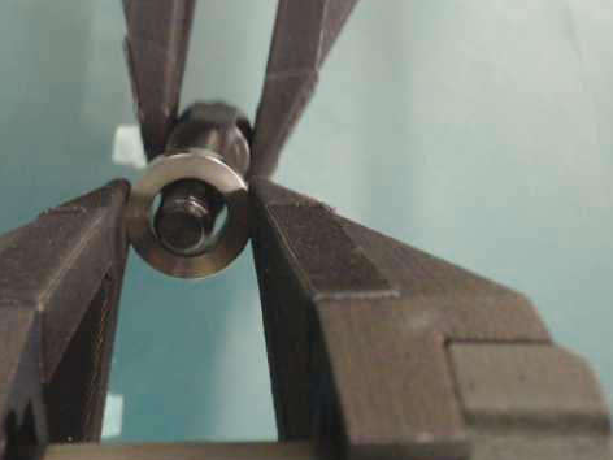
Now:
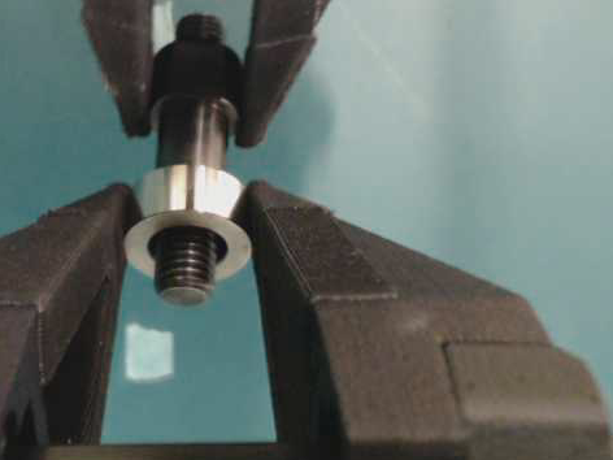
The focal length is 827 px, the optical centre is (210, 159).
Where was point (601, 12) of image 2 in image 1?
[514, 173]
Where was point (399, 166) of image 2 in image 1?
hidden
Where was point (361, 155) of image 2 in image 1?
hidden
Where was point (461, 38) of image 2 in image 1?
[397, 178]
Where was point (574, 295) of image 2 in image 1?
hidden
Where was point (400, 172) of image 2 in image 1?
hidden
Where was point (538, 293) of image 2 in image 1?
hidden
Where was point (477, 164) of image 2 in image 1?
hidden
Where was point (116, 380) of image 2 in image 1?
hidden
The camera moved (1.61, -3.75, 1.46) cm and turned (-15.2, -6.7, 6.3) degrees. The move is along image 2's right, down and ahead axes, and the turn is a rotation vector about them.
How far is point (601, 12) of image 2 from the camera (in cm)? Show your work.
Same point in image 1: (514, 173)
Lens distortion: small
With the camera's turn undone = (514, 173) rotated by (15.2, 6.7, -6.3) degrees = (631, -99)
Disparity in y = -99 - 12 = -111 px
Pixels from centre = -99 - 159 = -258 px
Depth = (focal length · move down - pixels from centre · move ahead) / disparity = (827 · (-3.75) - (-258) · 1.46) / (-111) = (-3101.25 - (-376.68)) / (-111) = -2724.57 / (-111) = 24.5 cm
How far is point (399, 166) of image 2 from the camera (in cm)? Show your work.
Same point in image 1: hidden, so can't triangulate
Depth by eye ≈ 22.7 cm
